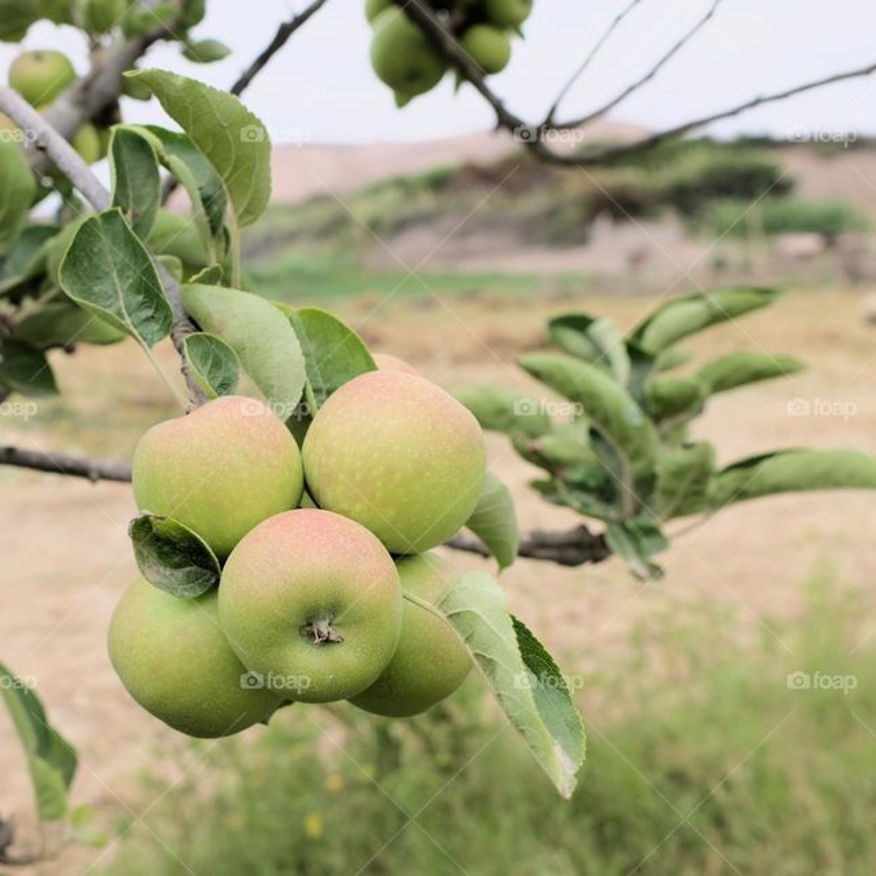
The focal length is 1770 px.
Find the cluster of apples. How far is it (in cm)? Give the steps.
Pixel: (305, 556)
Opposite edges: (152, 712), (455, 401)
Size in the image = √((455 - 152)² + (712 - 401)²) = 434 px
Real size ≈ 15.2 cm
Depth = focal length · real size / size in the image = 1770 · 15.2 / 434 = 62.0 cm
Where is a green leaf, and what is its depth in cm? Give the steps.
Pixel: (518, 677)
Opposite edges: (461, 576), (576, 783)
Size in the image = √((576 - 461)² + (783 - 576)²) = 237 px
Real size ≈ 7.7 cm
Depth = focal length · real size / size in the image = 1770 · 7.7 / 237 = 57.5 cm
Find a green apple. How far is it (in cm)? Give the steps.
Pixel: (312, 606)
Opposite edges: (272, 517), (353, 694)
Size in the image = √((353 - 272)² + (694 - 517)²) = 195 px
Real size ≈ 6.6 cm
Depth = focal length · real size / size in the image = 1770 · 6.6 / 195 = 59.9 cm
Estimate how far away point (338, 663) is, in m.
0.60
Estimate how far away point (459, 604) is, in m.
0.59
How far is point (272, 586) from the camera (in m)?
0.58
